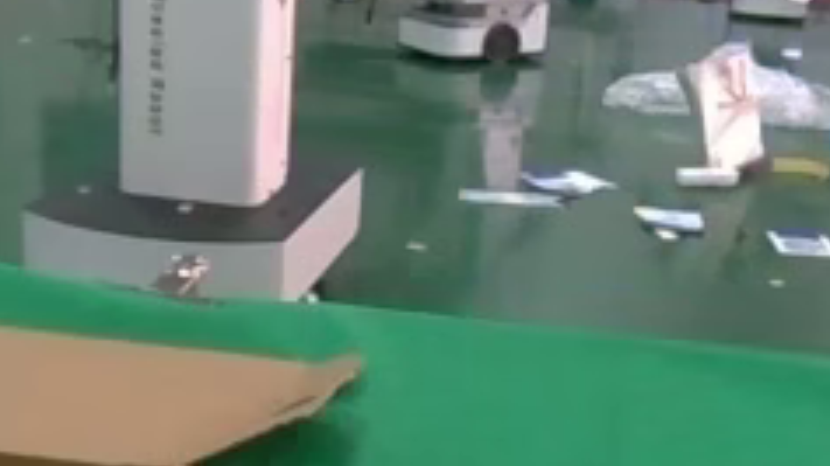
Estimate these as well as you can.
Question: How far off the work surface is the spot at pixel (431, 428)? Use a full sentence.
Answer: Measured up from the work surface, the spot at pixel (431, 428) is at 0.000 m.

